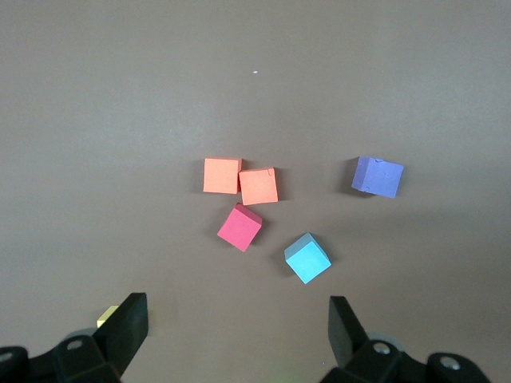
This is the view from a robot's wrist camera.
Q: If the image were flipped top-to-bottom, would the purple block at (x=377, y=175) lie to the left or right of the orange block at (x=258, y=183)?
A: right
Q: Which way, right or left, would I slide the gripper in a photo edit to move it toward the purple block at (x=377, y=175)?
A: right
